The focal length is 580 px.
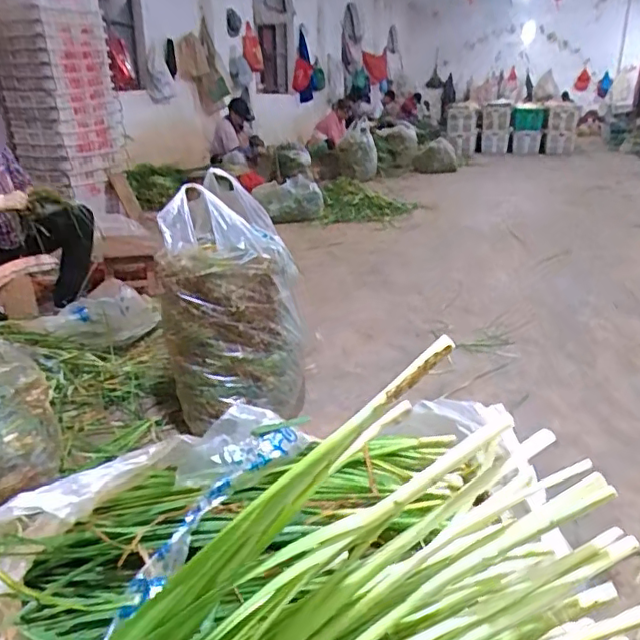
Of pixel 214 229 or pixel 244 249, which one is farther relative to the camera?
pixel 214 229

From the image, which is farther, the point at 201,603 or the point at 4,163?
the point at 4,163

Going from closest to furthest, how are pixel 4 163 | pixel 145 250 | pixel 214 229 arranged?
pixel 214 229 → pixel 4 163 → pixel 145 250

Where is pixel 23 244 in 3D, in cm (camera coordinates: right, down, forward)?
(-111.8, -28.6, 217.7)

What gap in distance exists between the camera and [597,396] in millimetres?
1792

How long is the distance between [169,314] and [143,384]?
0.46 metres

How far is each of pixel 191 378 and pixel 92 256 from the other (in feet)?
4.19

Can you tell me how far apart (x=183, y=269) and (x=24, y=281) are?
46.12 inches

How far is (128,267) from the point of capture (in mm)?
2620

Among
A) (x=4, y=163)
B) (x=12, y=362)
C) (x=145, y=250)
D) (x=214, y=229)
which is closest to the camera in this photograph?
(x=12, y=362)

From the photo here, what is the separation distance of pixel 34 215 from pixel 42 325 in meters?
0.51

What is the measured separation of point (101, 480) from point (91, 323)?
1.31 metres

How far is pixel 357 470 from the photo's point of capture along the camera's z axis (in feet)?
2.29

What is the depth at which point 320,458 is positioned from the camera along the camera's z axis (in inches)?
9.40

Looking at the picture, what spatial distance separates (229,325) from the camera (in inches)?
56.09

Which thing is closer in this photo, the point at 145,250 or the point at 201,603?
the point at 201,603

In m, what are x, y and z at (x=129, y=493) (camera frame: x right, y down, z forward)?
(-0.255, 0.232, 0.773)

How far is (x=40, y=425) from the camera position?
4.352 feet

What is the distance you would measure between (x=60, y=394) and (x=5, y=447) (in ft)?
1.46

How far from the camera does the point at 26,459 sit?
1266 millimetres

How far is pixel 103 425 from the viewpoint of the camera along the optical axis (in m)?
1.60

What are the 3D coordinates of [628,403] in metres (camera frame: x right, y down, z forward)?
(0.927, 0.252, 1.734)

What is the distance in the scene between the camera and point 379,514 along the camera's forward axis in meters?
0.24
